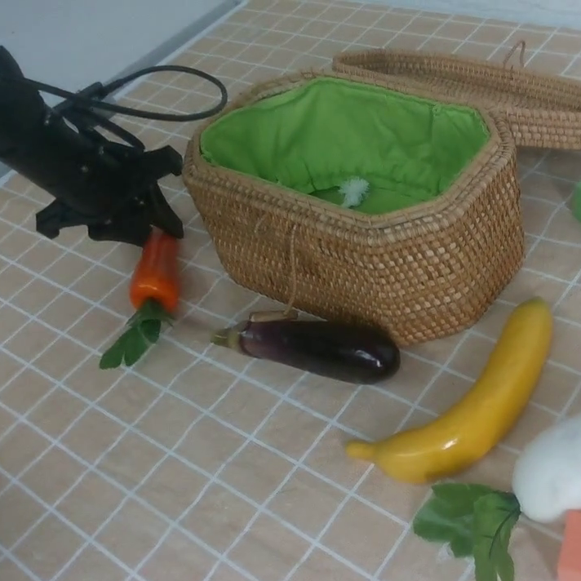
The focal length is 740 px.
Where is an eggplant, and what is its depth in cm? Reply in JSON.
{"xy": [343, 352], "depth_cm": 55.0}
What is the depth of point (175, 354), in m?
0.635
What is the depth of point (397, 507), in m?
0.490
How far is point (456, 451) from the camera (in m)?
0.479
